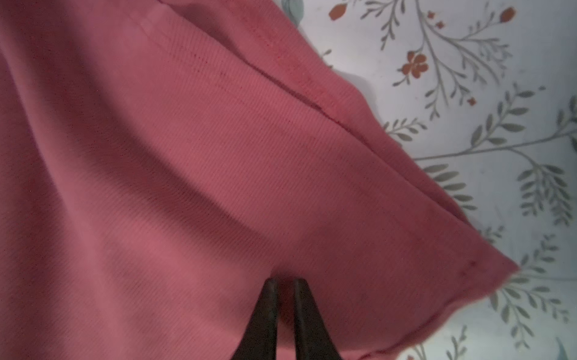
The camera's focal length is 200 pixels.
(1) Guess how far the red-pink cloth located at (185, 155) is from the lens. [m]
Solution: The z-distance from the camera to the red-pink cloth located at (185, 155) is 0.098 metres.
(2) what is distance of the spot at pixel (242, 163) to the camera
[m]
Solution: The spot at pixel (242, 163) appears at a camera distance of 0.099 metres.
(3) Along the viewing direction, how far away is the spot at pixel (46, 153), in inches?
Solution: The range from the camera to the spot at pixel (46, 153) is 3.4 inches.
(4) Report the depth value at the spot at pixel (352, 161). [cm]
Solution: In this image, the depth of the spot at pixel (352, 161) is roughly 10.1 centimetres.
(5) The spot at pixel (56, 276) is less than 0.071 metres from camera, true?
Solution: no
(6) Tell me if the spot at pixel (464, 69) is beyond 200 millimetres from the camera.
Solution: no
